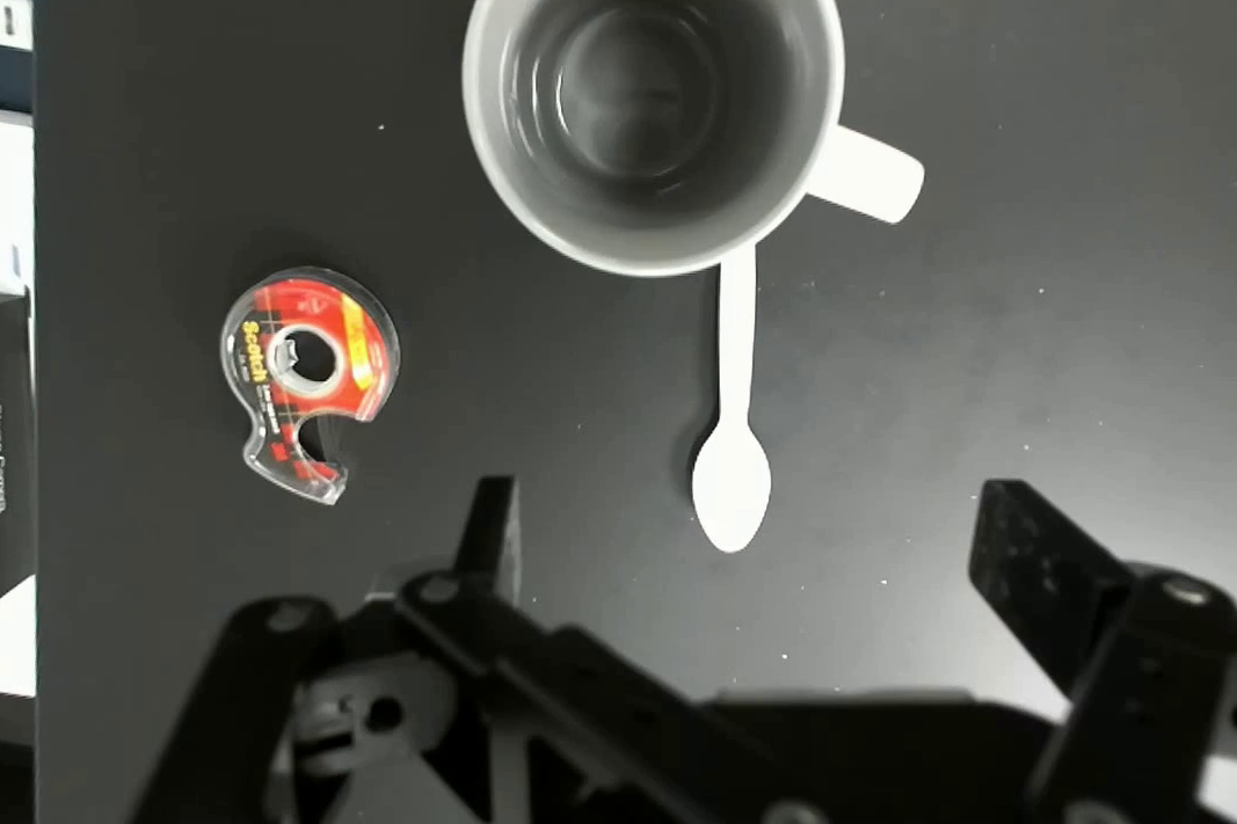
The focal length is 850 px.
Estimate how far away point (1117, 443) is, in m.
0.348
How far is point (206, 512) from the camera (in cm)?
36.9
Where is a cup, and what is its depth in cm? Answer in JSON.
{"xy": [657, 132], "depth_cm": 30.4}
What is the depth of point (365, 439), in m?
0.356
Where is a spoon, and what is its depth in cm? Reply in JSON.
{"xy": [729, 472], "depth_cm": 35.2}
